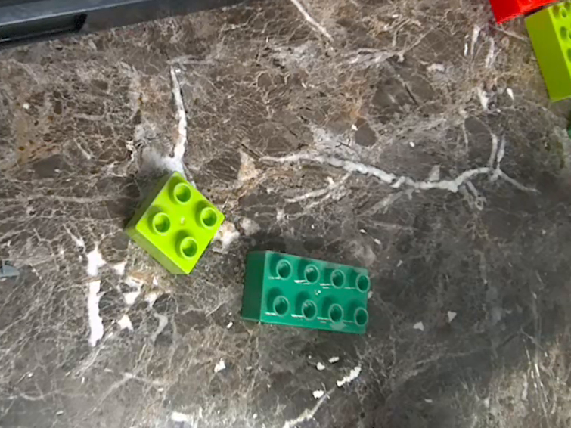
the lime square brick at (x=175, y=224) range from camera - 9 in
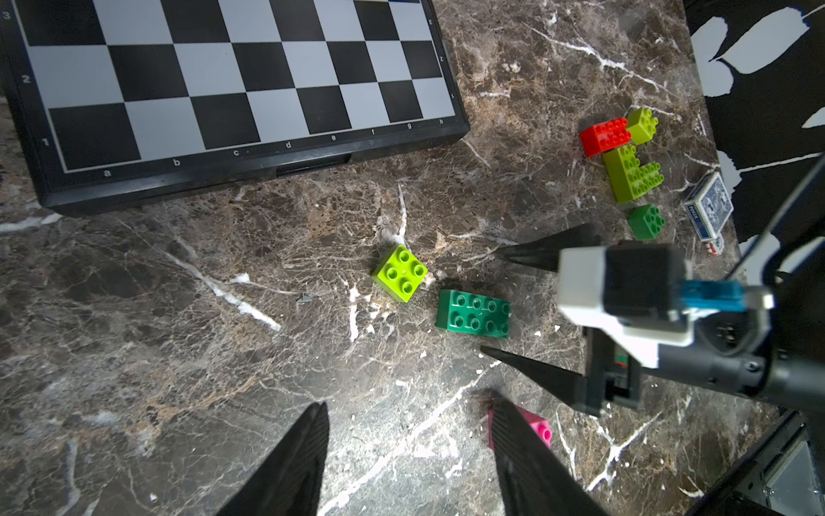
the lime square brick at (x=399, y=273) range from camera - 9 in
